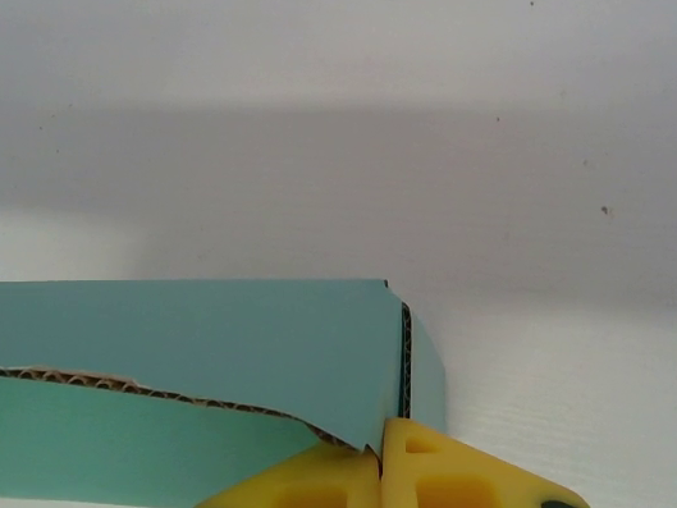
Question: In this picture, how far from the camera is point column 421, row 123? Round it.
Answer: 21 cm

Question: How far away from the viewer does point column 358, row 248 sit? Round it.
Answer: 21 cm

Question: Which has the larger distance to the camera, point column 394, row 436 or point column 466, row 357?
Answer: Point column 466, row 357

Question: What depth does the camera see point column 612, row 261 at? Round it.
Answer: 18 cm

